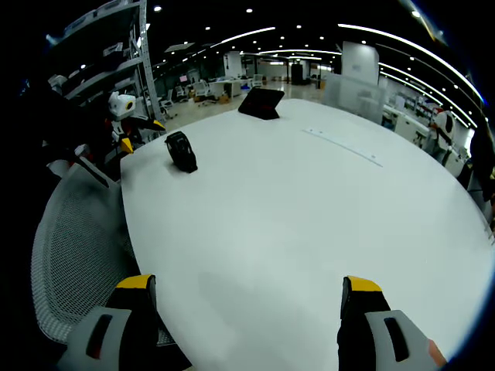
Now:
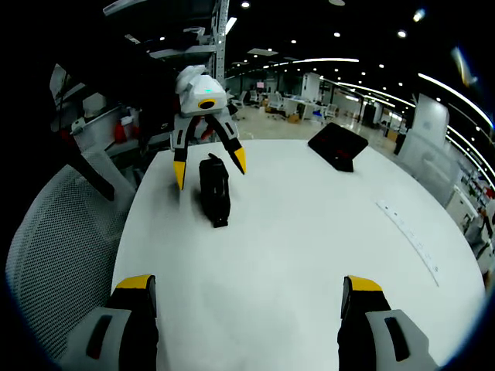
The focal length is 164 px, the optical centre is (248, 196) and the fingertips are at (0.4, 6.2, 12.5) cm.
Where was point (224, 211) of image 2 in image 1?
[192, 161]
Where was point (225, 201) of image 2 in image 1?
[191, 155]
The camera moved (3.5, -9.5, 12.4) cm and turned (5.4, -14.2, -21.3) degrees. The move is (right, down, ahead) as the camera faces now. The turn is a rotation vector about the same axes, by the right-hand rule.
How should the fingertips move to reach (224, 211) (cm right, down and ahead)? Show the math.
Match in image 1: (192, 161)
Lens distortion: too large to triangulate
Depth ~ 26.5 cm
Right of the camera ~ -4.1 cm
Down from the camera ~ 2.4 cm
From the fingertips = (right, down, depth) - fingertips = (-4.1, 2.4, 26.5) - (0.4, 6.2, 12.5) = (-4.5, -3.8, 14.0) cm
Would closing now pinch that exact spot? no
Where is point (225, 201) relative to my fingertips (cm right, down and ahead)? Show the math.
Match in image 1: (191, 155)
Lens distortion: too large to triangulate
Depth ~ 26.4 cm
Right of the camera = (x - centre x) * depth / focal length = (225 - 248) * 26.4 / 164 = -3.7 cm
Down from the camera = (y - centre y) * depth / focal length = (201 - 196) * 26.4 / 164 = 0.8 cm
From the fingertips = (right, down, depth) - fingertips = (-3.7, 0.8, 26.4) - (0.4, 6.2, 12.5) = (-4.1, -5.4, 13.9) cm
Would closing now pinch that exact spot? no
